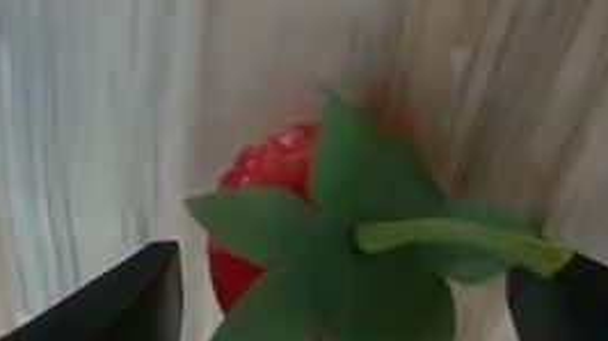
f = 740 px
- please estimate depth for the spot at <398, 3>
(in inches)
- Looks like 4 inches.
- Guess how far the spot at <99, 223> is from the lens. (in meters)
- 0.13 meters or so.
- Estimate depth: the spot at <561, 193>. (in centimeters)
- Close to 10 centimeters.
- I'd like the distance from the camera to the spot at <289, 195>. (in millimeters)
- Depth: 84 millimeters.
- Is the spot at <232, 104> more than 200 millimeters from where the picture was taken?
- Nope
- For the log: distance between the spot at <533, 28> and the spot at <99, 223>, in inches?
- Approximately 3 inches.
